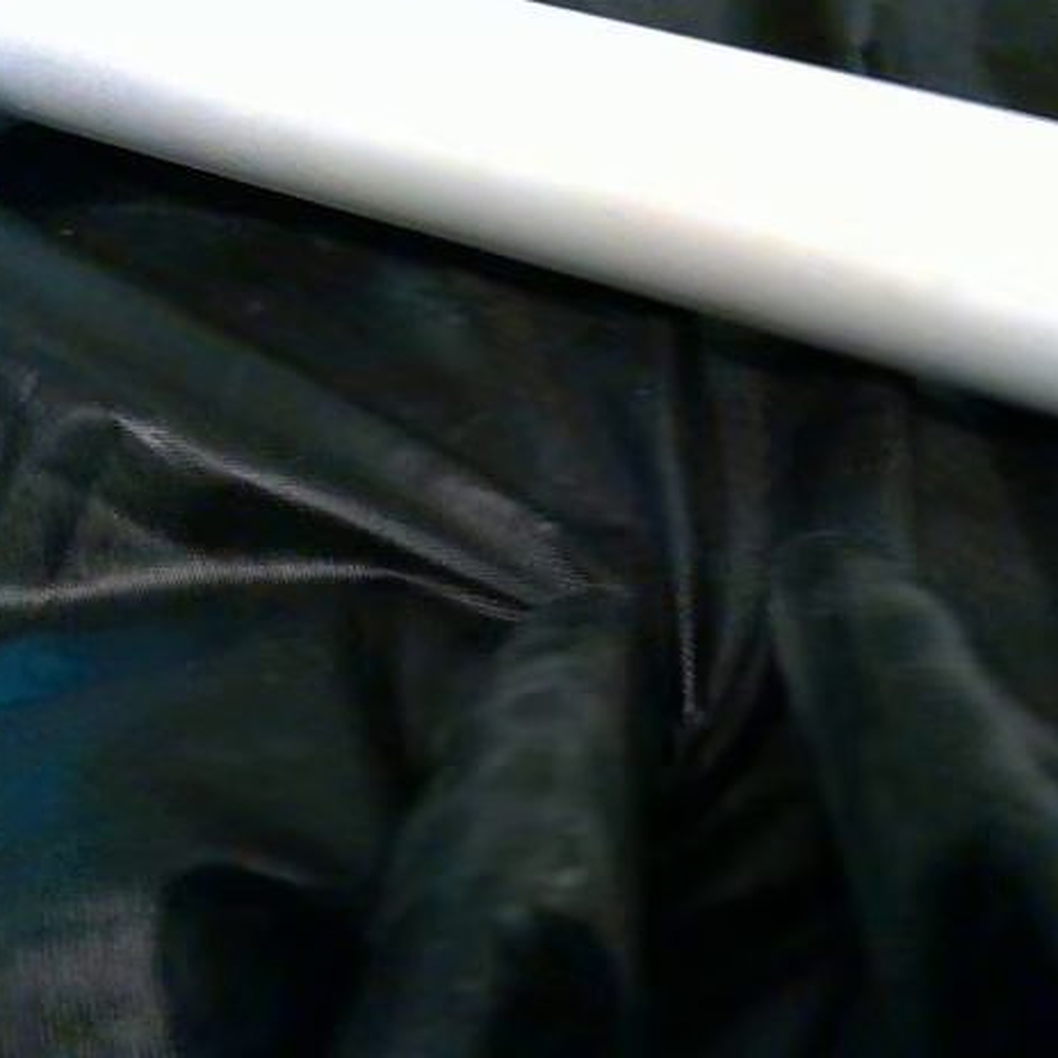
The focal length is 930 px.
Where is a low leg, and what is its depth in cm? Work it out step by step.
Position in the image: (808, 194)
Opposite edges: (611, 286), (675, 34)
Size in the image = sqrt((675 - 611)^2 + (286 - 34)^2) = 260 px
True size ≈ 2.5 cm
Depth = focal length * true size / size in the image = 930 * 2.5 / 260 = 8.9 cm
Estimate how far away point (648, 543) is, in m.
0.098
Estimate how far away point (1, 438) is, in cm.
11.1
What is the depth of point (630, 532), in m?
0.099
